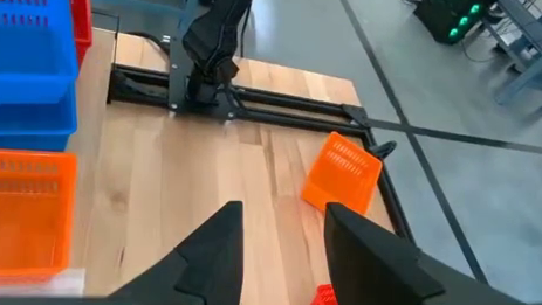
Tell me the distance between the camera and the point at (533, 36). Measure in m.
2.64 metres

From where the camera sits, does the point at (518, 108) lie nearer than the point at (75, 143)? (Y/N)
N

What's the camera's distance to the point at (324, 28) (m)?
2.65 metres

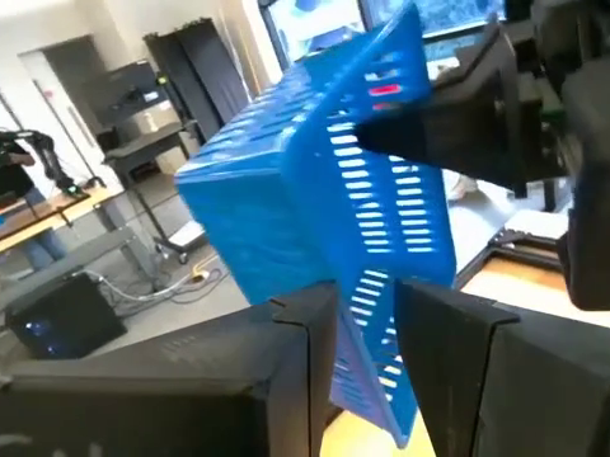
Tell me the distance between the camera and the point at (436, 428). Measure in m.
0.07 metres

From where the camera sits, does the point at (59, 319) lie nearer than the point at (267, 311)? (Y/N)
N

What's the camera's distance to the point at (20, 314) (m)?
2.36 metres

